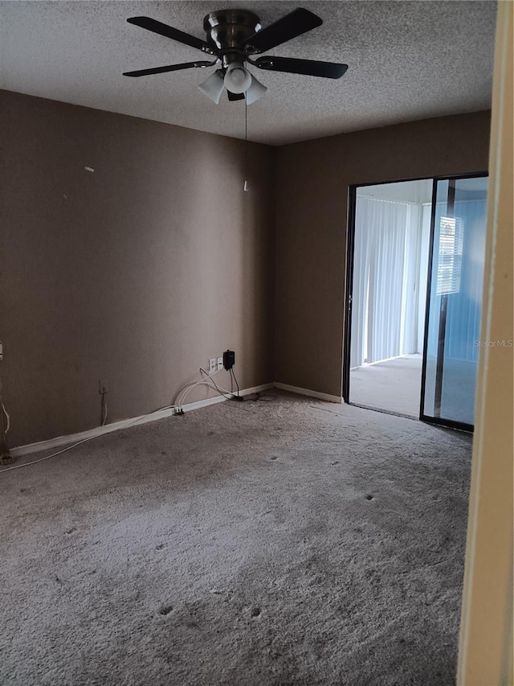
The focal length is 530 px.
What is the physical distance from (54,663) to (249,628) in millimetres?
695

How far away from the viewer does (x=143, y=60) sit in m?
2.85

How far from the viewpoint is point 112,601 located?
2.16 meters

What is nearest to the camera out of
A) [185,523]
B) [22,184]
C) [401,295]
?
[185,523]

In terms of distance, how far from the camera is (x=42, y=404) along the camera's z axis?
3760mm

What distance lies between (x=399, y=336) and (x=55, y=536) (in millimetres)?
5587

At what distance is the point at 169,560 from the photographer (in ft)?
8.02

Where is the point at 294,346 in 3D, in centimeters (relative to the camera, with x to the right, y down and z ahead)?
(37, 3, 532)

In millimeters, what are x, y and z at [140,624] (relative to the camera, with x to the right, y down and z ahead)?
(-446, 1074, 2025)

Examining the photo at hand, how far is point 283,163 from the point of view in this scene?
17.0ft

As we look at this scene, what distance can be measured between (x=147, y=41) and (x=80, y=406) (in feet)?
8.28

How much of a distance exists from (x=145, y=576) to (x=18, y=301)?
6.91ft

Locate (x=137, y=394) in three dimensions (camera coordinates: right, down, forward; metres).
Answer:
(-0.98, 0.42, 4.36)

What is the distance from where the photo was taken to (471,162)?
3.98 m

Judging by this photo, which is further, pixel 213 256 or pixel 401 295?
pixel 401 295

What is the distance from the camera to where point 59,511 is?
2.90 metres

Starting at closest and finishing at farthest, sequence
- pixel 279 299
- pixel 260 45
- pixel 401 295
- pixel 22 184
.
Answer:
1. pixel 260 45
2. pixel 22 184
3. pixel 279 299
4. pixel 401 295

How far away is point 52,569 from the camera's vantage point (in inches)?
93.1

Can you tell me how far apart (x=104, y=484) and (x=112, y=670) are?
1.53 metres

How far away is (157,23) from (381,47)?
3.94 ft

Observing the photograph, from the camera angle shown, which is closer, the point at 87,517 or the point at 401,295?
the point at 87,517

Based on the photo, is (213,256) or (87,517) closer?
(87,517)

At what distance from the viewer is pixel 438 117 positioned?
13.4 ft
